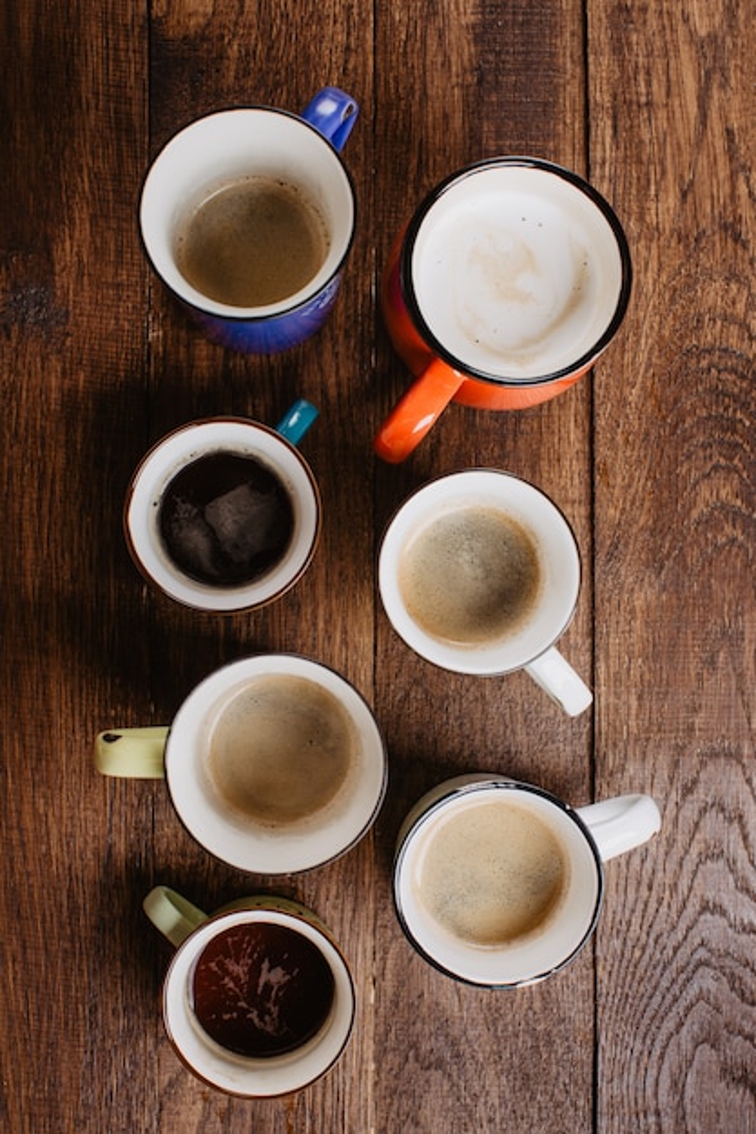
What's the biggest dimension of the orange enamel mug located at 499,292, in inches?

5.4 inches

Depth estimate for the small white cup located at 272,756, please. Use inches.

26.4 inches

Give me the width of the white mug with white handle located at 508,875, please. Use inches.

4.4 inches

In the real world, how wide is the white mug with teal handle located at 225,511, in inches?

3.7 inches

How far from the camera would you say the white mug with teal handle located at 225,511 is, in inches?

25.8 inches

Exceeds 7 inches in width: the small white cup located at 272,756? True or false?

false

